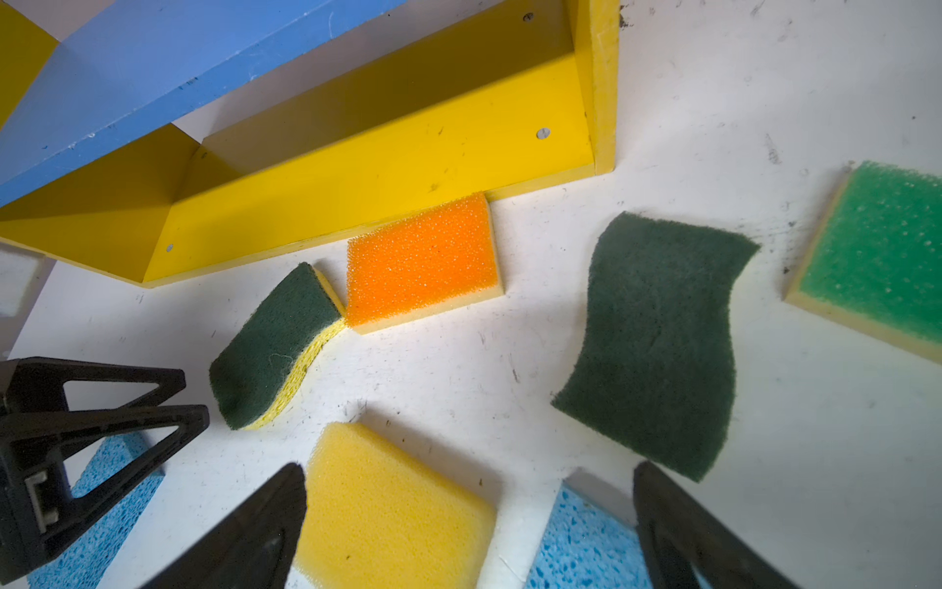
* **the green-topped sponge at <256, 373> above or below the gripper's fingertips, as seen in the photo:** above
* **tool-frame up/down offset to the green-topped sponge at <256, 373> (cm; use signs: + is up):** -7.9
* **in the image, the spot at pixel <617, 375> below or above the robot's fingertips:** above
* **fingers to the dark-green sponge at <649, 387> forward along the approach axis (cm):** 5.7
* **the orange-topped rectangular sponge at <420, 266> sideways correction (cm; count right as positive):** -3.6
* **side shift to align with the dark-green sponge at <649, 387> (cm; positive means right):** +8.3
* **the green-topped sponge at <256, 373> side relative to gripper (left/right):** left
